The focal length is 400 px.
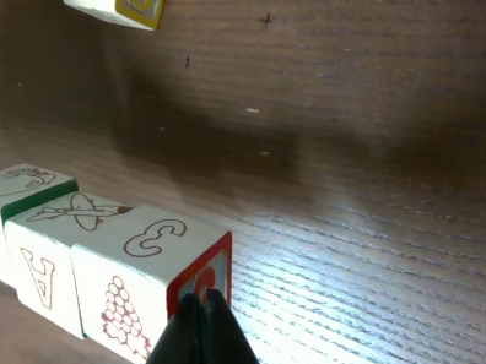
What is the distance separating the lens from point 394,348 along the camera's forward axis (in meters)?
0.14

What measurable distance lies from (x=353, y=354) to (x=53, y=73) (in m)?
0.19

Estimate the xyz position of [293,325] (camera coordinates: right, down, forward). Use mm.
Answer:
(19, 56, 158)

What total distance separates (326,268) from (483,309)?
0.05m

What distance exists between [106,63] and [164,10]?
0.128 feet

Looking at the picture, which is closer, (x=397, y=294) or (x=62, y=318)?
(x=62, y=318)

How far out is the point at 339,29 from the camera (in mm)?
146

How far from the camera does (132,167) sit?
185 millimetres

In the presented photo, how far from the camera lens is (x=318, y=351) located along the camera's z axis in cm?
15.5

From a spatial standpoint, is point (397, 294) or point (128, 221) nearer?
point (128, 221)

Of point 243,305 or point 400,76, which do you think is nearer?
point 400,76

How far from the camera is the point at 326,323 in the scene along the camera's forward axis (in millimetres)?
153

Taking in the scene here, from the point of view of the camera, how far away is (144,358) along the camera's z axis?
0.09 meters

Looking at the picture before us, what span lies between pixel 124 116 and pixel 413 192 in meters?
0.13

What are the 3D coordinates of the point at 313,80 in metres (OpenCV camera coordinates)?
(0.025, -0.038, 0.151)

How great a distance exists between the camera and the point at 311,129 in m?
0.15

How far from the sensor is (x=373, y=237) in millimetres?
145
